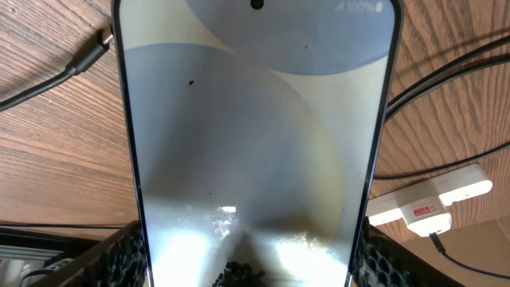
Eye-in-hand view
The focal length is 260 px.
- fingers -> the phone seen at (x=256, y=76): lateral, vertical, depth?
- Expressed in the hand's own frame, the displacement to the phone is 0.1 centimetres to the right, 5.8 centimetres up and 0.0 centimetres forward.
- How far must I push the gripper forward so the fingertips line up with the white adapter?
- The approach depth from the fingertips to the white adapter is about 18.8 centimetres.
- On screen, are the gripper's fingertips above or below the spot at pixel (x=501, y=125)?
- In the image, the gripper's fingertips are below the spot at pixel (x=501, y=125).
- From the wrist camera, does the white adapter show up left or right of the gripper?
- Aligning the TCP with the white adapter requires a shift to the right.
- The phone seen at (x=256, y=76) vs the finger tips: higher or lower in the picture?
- In the picture, the phone seen at (x=256, y=76) appears higher than the finger tips.
